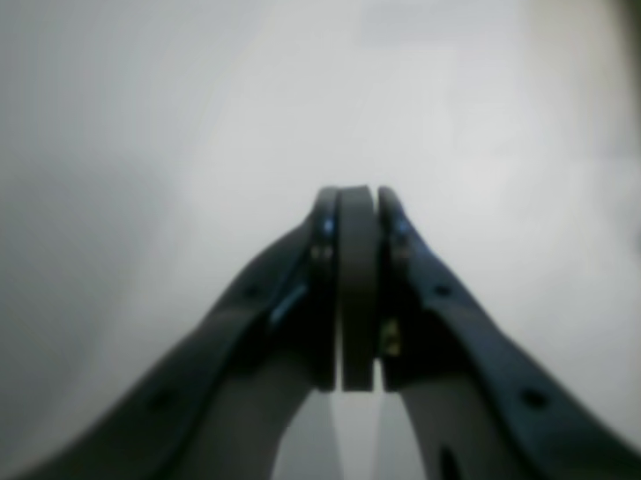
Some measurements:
What's the depth to pixel (382, 38) (inches)? Just the number.
7.1
Along the viewing direction, how far away is pixel (256, 296) (inches)? Just the number.
3.3
Please verify whether the lens is less than 10 inches from pixel (584, 302). Reply YES or NO.
YES
quick q: pixel (97, 288) under 5 inches from the cam? Reply YES or NO.
NO
